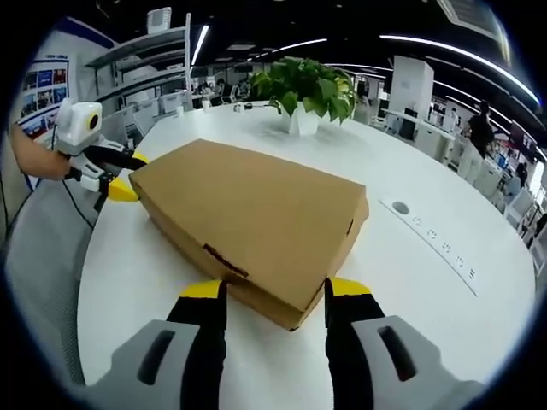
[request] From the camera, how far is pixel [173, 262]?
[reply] 203mm
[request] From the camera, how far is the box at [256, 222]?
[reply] 135mm
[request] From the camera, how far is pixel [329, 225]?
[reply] 130mm
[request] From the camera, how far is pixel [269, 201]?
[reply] 154mm
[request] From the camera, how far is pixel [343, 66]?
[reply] 4711mm
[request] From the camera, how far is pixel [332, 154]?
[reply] 487mm
